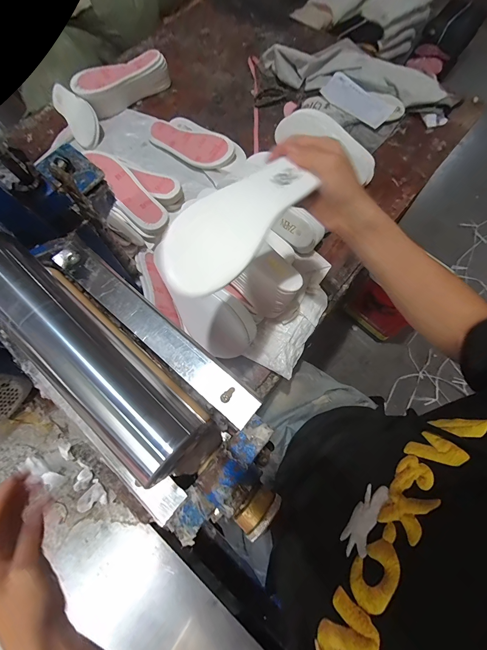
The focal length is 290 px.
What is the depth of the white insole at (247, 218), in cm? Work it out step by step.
Opposite edges: (286, 159), (171, 289)
Physical size ≈ 18.1 cm
Size in pixels = √((286 − 171)² + (289 − 159)²) = 174 px
Distance = focal length × physical size ÷ size in pixels = 290 × 18.1 ÷ 174 = 30.2 cm
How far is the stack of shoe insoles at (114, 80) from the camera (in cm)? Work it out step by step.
Opposite edges: (71, 91), (166, 61)
Physical size ≈ 24.6 cm
Size in pixels = √((166 − 71)² + (91 − 61)²) = 100 px
Distance = focal length × physical size ÷ size in pixels = 290 × 24.6 ÷ 100 = 71.3 cm
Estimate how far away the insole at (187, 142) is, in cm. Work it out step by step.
Opposite edges: (150, 136), (233, 157)
Physical size ≈ 20.0 cm
Size in pixels = √((233 − 150)² + (157 − 136)²) = 86 px
Distance = focal length × physical size ÷ size in pixels = 290 × 20.0 ÷ 86 = 67.4 cm
